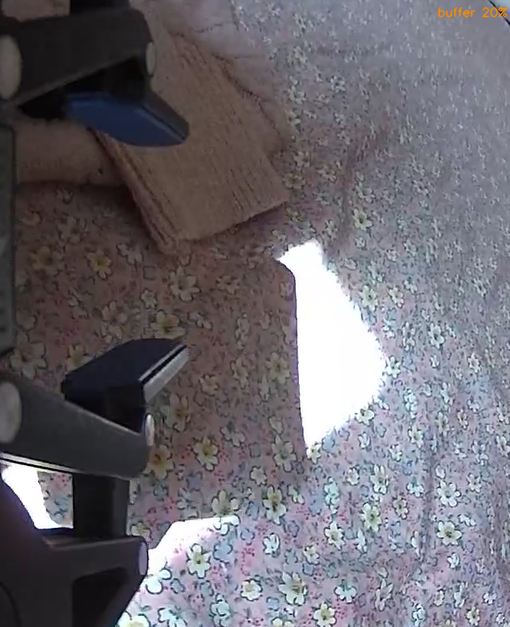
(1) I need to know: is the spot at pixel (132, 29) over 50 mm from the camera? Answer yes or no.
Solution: yes
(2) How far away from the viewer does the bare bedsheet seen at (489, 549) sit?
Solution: The distance from the camera to the bare bedsheet seen at (489, 549) is 244 mm.
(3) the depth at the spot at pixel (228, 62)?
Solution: The image puts the spot at pixel (228, 62) at a depth of 267 mm.
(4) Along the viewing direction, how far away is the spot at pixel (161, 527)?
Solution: Along the camera's viewing axis, the spot at pixel (161, 527) is 162 mm out.
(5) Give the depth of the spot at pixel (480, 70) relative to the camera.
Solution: In camera coordinates, the spot at pixel (480, 70) has a depth of 548 mm.
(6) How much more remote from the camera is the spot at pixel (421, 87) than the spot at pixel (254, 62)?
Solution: Subtracting the depth of the spot at pixel (254, 62) from that of the spot at pixel (421, 87) gives 135 mm.
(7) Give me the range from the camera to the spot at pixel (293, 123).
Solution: The spot at pixel (293, 123) is at a depth of 285 mm.
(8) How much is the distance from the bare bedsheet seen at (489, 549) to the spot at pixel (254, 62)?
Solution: The 3D distance between the bare bedsheet seen at (489, 549) and the spot at pixel (254, 62) comes to 265 mm.
